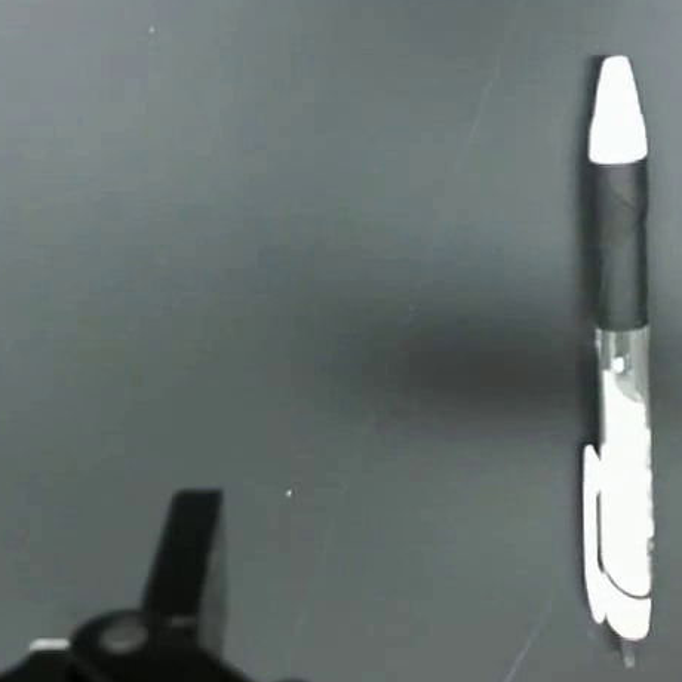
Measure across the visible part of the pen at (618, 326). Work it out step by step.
Real size ≈ 13.3 cm
Edges: (618, 57), (618, 636)
Size in the image = 636 − 57 = 579 px
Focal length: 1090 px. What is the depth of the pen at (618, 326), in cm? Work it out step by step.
Depth = focal length × real size / size in the image = 1090 × 13.3 / 579 = 25.0 cm
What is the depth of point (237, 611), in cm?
27.2
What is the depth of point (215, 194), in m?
0.231
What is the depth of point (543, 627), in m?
0.265
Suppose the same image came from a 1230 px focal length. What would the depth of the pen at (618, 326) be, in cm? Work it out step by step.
Depth = focal length × real size / size in the image = 1230 × 13.3 / 579 = 28.3 cm
